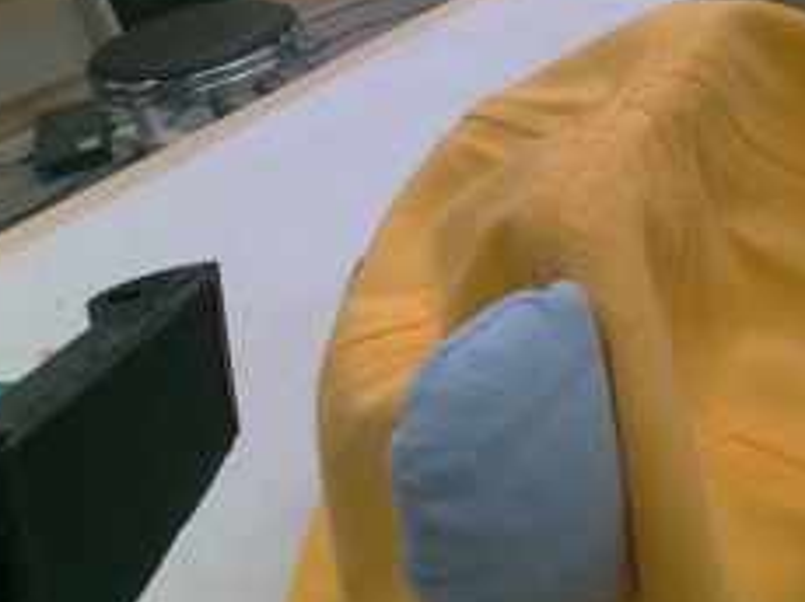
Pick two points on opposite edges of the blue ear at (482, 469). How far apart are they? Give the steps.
Physical span: about 2.7 cm
Edge pixels: (390, 481), (616, 453)
Span in pixels = sqrt((616 - 390)^2 + (481 - 453)^2) = 228 px
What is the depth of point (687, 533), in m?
0.09
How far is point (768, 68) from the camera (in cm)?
13.9
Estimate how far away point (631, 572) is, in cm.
9.5
